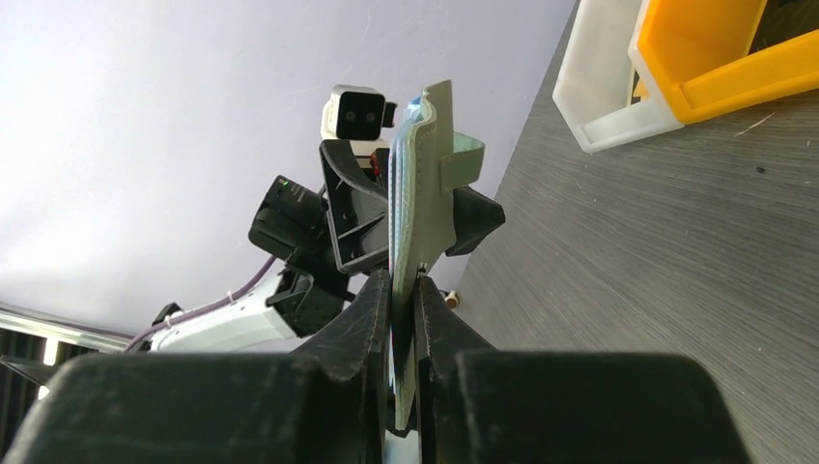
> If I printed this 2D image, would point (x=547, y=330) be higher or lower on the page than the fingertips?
Lower.
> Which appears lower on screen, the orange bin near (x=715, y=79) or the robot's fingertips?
The robot's fingertips.
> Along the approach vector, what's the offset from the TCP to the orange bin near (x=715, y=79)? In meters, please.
0.156 meters.
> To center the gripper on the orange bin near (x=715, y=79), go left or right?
Right.
